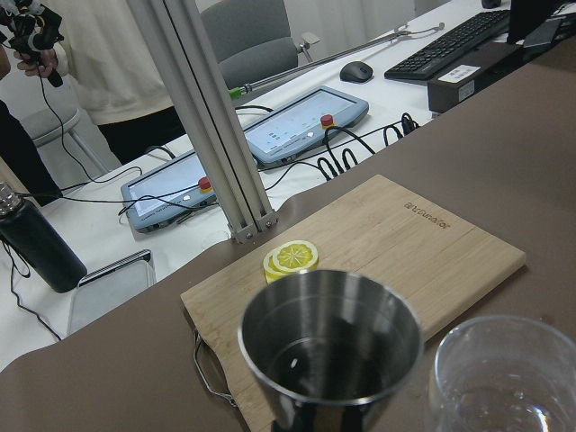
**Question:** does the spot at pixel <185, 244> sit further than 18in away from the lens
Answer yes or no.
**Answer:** Yes

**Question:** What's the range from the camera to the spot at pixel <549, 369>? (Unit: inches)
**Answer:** 8in, roughly.

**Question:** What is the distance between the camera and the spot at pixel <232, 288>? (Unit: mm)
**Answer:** Maybe 516mm.

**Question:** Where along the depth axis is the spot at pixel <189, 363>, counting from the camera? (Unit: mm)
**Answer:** I'd say 469mm.

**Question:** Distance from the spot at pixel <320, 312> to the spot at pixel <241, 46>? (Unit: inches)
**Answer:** Approximately 85in.

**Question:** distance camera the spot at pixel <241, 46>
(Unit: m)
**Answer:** I'd say 2.12m.

